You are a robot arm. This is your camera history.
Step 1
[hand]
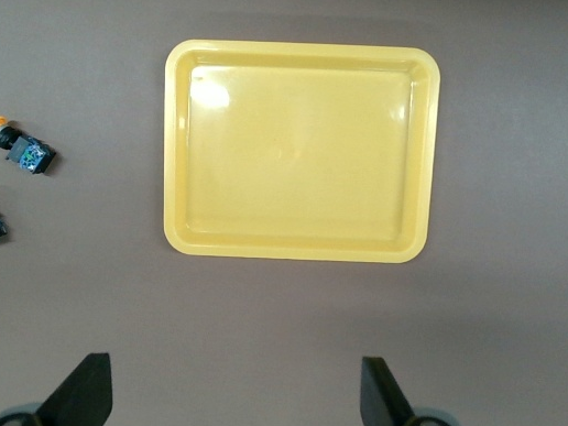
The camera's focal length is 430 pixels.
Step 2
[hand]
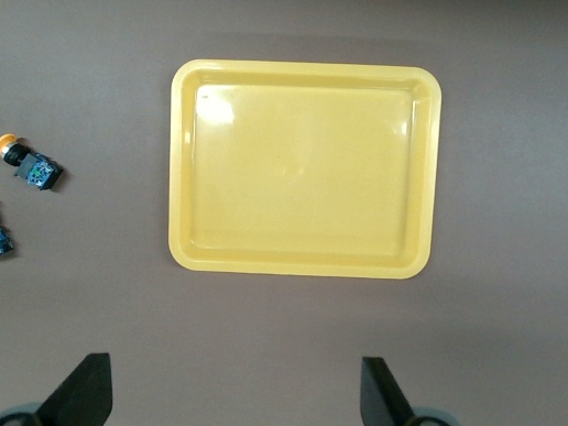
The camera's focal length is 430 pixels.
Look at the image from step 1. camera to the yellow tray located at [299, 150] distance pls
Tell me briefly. Close to 0.557 m.
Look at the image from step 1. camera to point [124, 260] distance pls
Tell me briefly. 0.569 m.
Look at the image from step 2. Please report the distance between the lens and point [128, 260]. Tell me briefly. The camera is 0.571 m from point [128, 260].
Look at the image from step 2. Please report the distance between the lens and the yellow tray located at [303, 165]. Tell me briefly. 0.564 m from the camera.
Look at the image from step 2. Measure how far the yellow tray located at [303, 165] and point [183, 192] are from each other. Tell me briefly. 0.160 m
